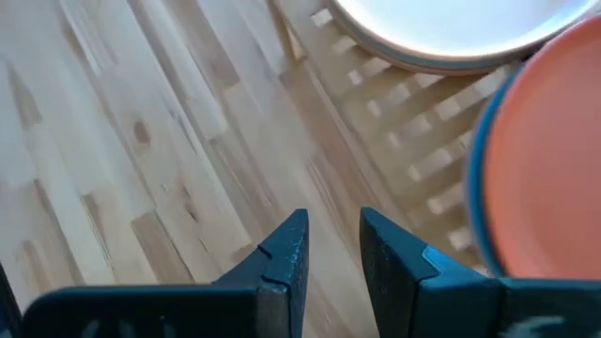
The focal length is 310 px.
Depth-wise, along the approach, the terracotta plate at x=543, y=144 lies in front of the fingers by 3.1 in.
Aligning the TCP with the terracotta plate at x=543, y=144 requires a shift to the right.
